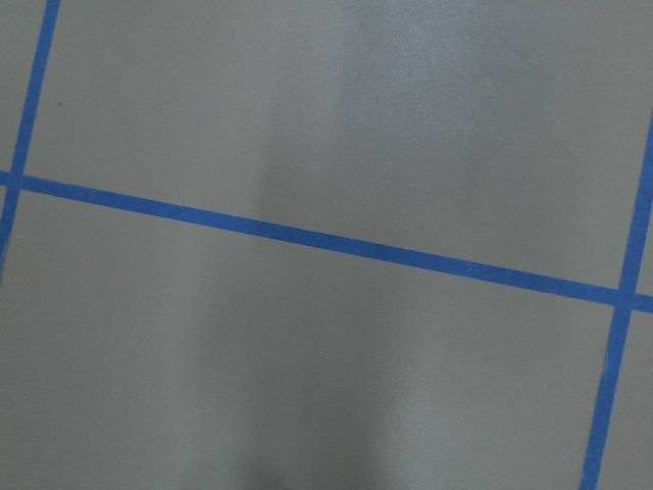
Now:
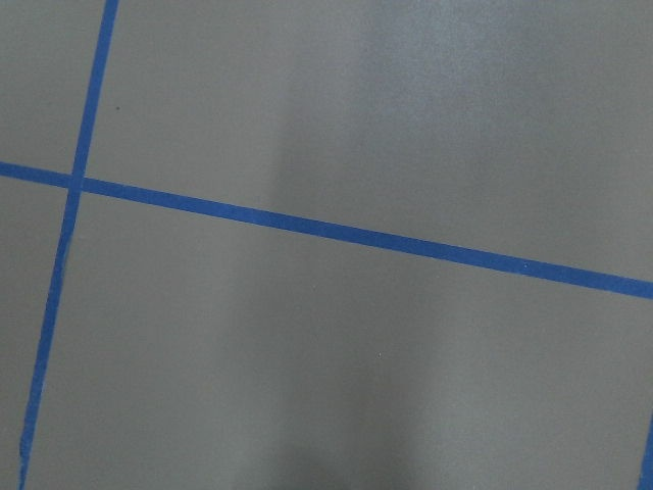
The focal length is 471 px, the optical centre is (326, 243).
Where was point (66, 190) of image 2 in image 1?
[4, 188]
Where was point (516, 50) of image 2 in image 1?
[463, 54]
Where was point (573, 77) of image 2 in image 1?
[518, 81]
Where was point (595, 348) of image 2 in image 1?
[538, 350]
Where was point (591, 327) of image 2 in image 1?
[534, 329]
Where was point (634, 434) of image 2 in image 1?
[575, 435]
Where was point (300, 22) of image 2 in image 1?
[249, 21]
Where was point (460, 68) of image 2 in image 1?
[408, 71]
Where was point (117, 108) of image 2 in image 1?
[60, 104]
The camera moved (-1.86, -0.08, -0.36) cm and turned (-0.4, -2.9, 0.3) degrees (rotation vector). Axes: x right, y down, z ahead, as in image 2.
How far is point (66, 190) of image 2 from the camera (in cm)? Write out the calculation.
Match in image 1: (4, 188)
Lens distortion: small
Without the rotation = (4, 188) rotated by (0.4, 2.9, -0.3) degrees = (37, 188)
Shift in x = 37 - 66 = -29 px
Pixels from centre = 37 - 326 = -289 px
Depth = (focal length · move right - pixels from centre · move ahead) / shift = (471 · (-1.86) - (-289) · (-0.36)) / (-29) = (-876.06 - 104.04) / (-29) = -980.1 / (-29) = 33.8 cm
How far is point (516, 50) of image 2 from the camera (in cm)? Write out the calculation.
Match in image 1: (463, 54)
Lens distortion: small
Without the rotation = (463, 54) rotated by (0.4, 2.9, -0.3) degrees = (489, 46)
Shift in x = 489 - 516 = -27 px
Pixels from centre = 489 - 326 = 163 px
Depth = (focal length · move right - pixels from centre · move ahead) / shift = (471 · (-1.86) - 163 · (-0.36)) / (-27) = (-876.06 - (-58.68)) / (-27) = -817.38 / (-27) = 30.3 cm
